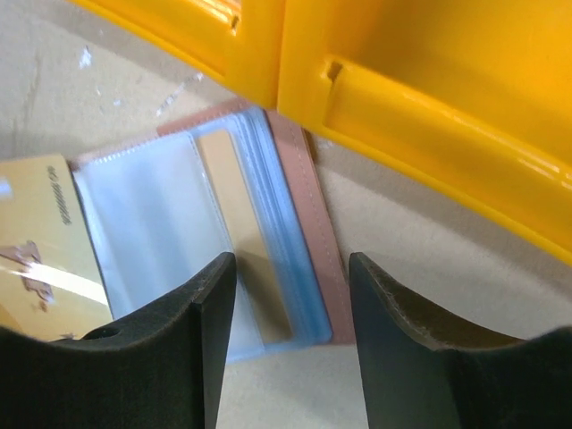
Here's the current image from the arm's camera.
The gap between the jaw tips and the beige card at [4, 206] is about 121 mm.
